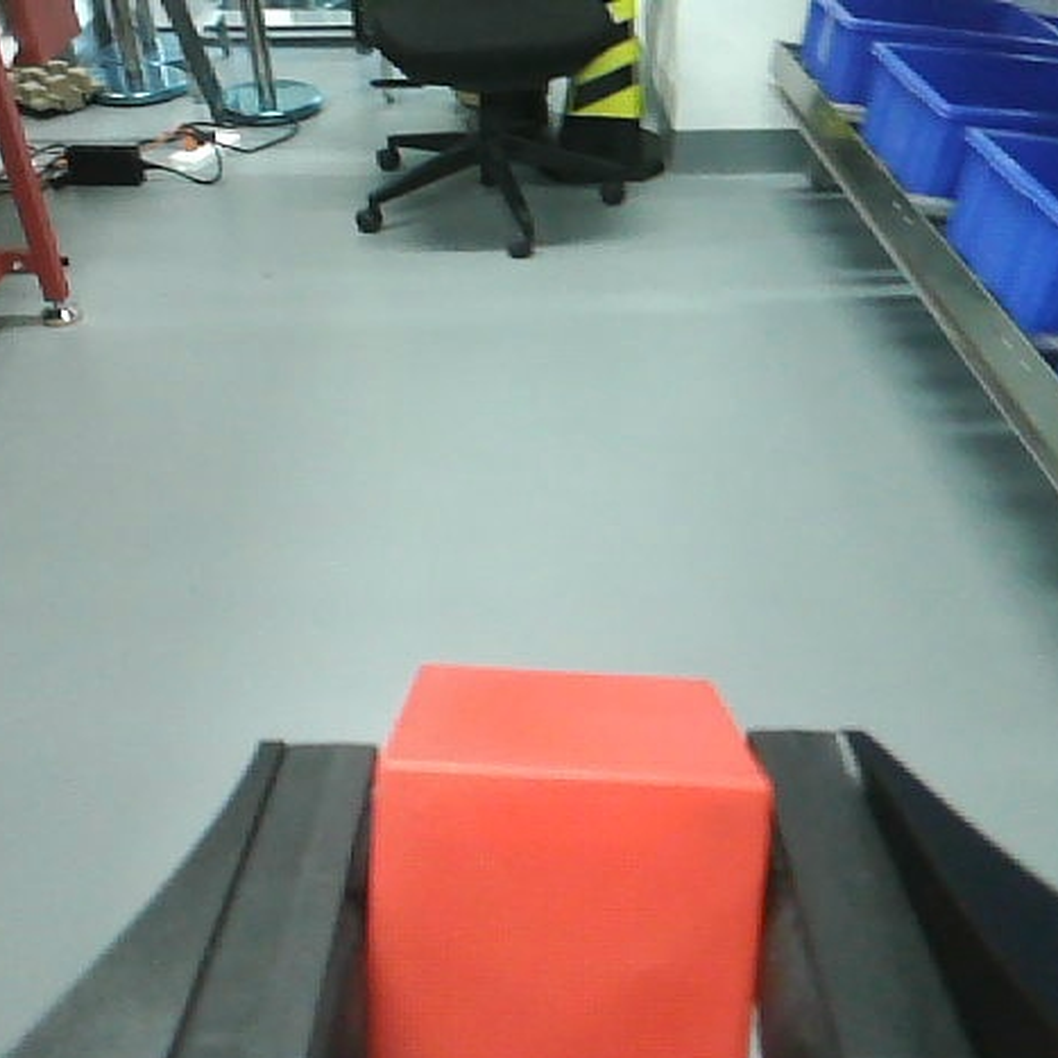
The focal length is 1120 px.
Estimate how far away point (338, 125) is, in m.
3.191
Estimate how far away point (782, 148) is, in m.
2.875
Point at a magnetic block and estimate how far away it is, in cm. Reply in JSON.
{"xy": [572, 825], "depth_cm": 9.7}
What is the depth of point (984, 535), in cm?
169.0
